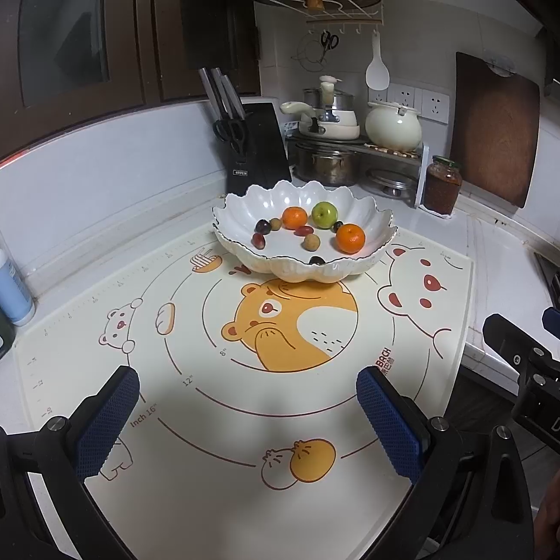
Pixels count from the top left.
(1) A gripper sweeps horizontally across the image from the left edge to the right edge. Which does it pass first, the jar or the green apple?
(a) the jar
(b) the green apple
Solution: b
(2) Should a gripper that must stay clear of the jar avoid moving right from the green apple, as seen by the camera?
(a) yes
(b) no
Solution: a
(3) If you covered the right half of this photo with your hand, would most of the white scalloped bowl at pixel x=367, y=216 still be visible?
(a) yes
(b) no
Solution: b
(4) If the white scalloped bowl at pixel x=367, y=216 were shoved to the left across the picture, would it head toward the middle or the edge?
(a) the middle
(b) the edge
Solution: a
